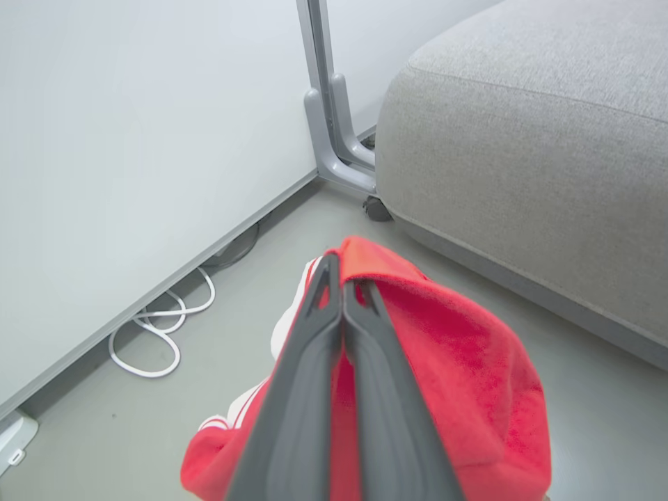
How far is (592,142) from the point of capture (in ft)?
0.96

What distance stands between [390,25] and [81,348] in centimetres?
83.5

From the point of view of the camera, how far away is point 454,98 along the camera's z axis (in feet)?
1.23

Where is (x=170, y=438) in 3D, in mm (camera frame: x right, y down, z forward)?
(-226, 261, 481)

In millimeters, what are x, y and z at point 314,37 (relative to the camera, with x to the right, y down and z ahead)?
(-36, -382, 593)

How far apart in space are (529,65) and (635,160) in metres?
0.14

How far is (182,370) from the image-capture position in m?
0.55

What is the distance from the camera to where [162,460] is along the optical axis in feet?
1.52

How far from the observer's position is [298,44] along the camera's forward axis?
567 millimetres

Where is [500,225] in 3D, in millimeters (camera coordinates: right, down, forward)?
(203, -30, 405)

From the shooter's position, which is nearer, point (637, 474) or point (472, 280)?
point (637, 474)

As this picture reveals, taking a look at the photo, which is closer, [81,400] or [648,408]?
[648,408]

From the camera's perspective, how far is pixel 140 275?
0.54 m

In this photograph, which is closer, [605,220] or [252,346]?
[605,220]

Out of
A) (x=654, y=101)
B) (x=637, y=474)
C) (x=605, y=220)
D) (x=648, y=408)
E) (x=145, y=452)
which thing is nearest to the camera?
(x=654, y=101)

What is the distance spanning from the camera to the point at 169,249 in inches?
21.86

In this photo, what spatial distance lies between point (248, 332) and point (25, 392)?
313 millimetres

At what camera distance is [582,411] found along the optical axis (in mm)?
414

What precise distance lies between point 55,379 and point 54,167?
1.255ft

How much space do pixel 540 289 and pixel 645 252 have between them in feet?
0.47

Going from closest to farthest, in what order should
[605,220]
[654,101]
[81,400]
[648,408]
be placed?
[654,101]
[605,220]
[648,408]
[81,400]

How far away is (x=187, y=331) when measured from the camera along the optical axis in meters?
0.60

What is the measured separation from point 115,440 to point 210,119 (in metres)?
0.48
